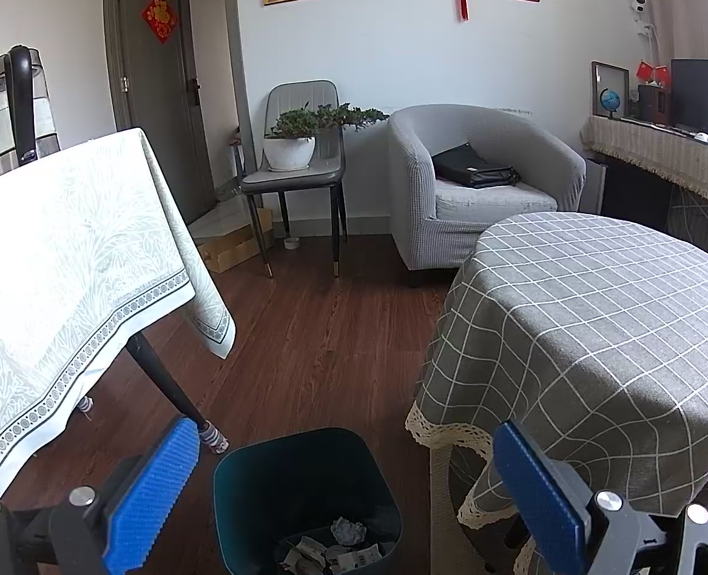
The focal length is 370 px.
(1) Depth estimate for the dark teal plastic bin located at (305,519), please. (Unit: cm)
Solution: 59.7cm
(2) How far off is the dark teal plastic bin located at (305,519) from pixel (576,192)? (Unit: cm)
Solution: 133.6cm
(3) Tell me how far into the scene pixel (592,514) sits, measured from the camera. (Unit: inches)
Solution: 2.4in
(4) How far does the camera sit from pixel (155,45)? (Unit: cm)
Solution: 188.4cm
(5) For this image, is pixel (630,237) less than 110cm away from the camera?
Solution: Yes
